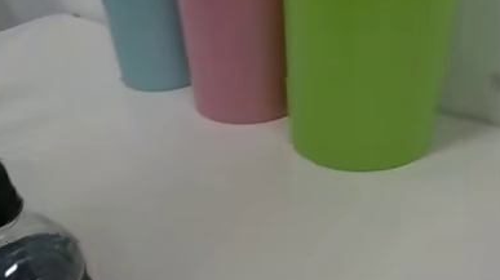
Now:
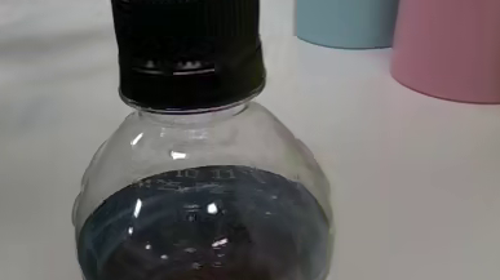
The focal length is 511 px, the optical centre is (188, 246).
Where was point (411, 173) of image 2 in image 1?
[205, 188]
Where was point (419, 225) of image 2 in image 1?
[209, 226]
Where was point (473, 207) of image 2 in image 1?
[245, 204]
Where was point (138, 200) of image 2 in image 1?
out of view
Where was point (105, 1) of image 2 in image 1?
out of view
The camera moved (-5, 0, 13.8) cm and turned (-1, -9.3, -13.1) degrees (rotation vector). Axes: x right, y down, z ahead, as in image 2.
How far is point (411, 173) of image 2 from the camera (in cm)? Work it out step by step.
Match in image 1: (205, 188)
Lens distortion: small
Corrected for the turn = (205, 188) rotated by (1, 9.3, 13.1) degrees = (303, 193)
Shift in x = 303 - 411 = -108 px
Pixels from centre = 303 - 188 = 115 px
Depth = (focal length * move right - pixels from centre * move ahead) / shift = (511 * (-5) - 115 * 13.8) / (-108) = (-2555 - 1587) / (-108) = -4142 / (-108) = 38.4 cm
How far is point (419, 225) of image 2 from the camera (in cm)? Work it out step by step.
Match in image 1: (209, 226)
Lens distortion: small
Corrected for the turn = (209, 226) rotated by (1, 9.3, 13.1) degrees = (298, 232)
Shift in x = 298 - 419 = -121 px
Pixels from centre = 298 - 188 = 110 px
Depth = (focal length * move right - pixels from centre * move ahead) / shift = (511 * (-5) - 110 * 13.8) / (-121) = (-2555 - 1518) / (-121) = -4073 / (-121) = 33.7 cm
